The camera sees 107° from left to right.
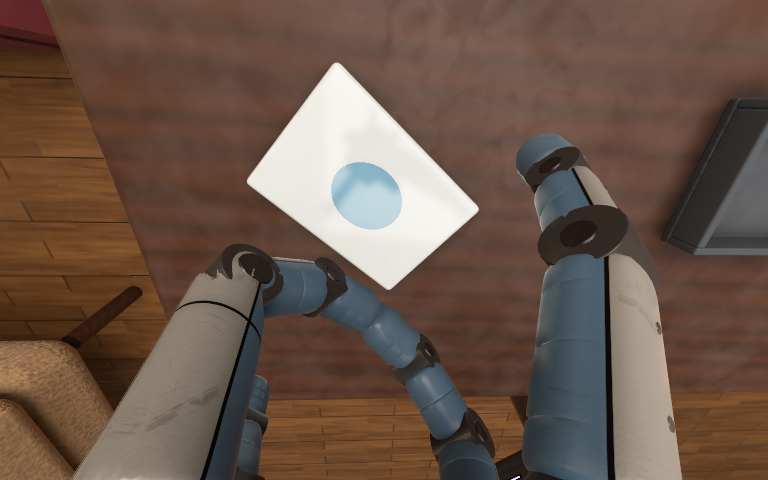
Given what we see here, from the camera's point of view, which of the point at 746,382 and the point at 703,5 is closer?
the point at 703,5

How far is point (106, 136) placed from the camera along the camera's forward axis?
0.793 ft

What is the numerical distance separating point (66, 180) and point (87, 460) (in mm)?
1483

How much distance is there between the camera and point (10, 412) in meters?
0.71

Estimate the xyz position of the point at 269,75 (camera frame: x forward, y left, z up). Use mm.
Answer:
(227, 91, 131)

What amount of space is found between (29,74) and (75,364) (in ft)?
3.00

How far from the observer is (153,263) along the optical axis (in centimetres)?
29.6

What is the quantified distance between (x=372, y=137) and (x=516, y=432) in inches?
85.52

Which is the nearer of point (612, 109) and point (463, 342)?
point (612, 109)

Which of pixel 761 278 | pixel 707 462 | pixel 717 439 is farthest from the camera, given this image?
pixel 707 462

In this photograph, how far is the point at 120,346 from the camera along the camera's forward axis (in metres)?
1.36

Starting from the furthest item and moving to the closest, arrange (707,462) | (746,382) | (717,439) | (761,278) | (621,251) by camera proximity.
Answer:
(707,462) > (717,439) > (746,382) > (761,278) > (621,251)

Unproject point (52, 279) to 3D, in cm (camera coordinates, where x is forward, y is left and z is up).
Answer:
(118.5, 138.0, -16.4)

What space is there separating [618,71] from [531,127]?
0.08 meters

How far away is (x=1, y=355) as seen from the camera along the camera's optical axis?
2.707 ft

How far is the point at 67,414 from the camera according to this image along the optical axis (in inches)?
34.98

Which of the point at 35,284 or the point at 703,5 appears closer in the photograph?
the point at 703,5

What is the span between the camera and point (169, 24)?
21.0 cm

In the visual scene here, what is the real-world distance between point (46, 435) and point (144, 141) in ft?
3.98

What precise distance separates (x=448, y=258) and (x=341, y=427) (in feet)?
5.88

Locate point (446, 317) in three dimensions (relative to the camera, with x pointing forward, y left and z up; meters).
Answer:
(0.342, -0.075, -0.093)

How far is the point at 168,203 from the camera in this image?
0.27 m

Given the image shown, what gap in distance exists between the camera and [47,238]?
3.626 ft
